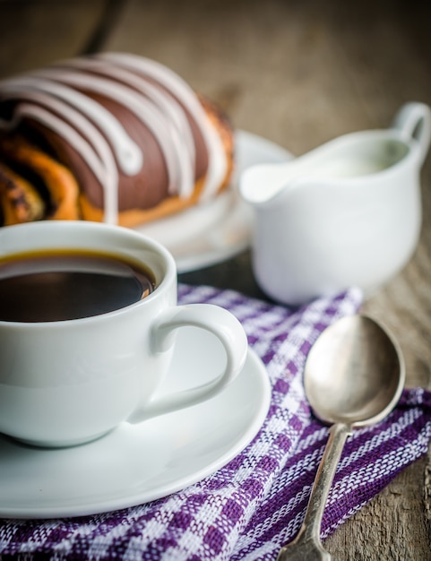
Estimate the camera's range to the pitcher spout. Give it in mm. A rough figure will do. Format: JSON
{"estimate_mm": 500}
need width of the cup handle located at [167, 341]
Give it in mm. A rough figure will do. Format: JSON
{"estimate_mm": 31}
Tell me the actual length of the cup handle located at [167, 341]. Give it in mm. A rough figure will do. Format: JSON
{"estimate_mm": 45}
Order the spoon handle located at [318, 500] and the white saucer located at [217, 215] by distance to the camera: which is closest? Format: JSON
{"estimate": "spoon handle"}
